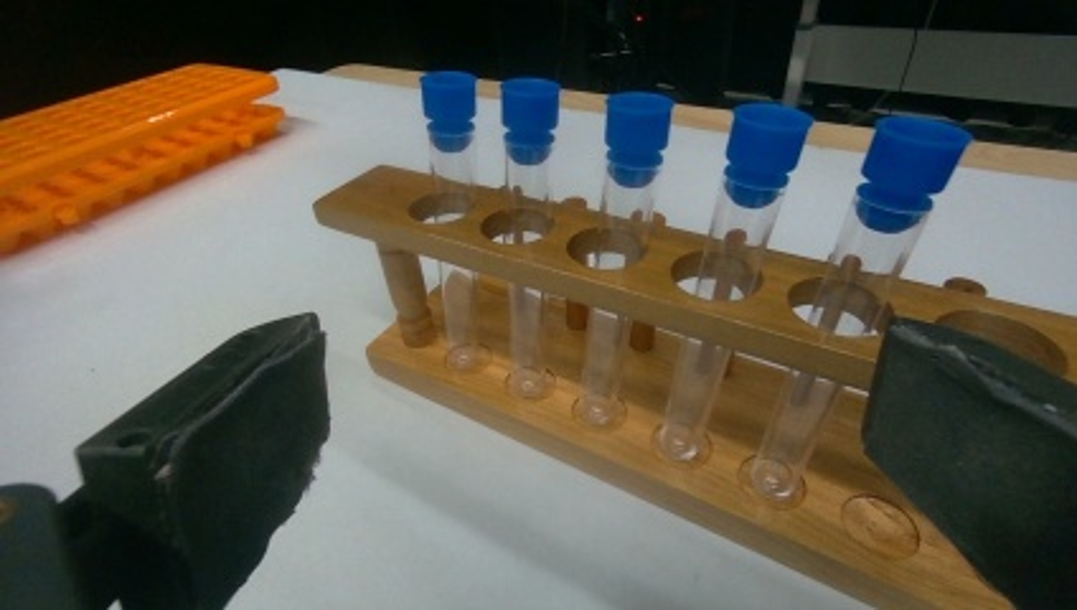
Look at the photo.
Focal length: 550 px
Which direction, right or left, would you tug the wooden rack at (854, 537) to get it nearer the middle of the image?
Left.
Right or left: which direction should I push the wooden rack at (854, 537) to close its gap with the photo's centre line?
Left.
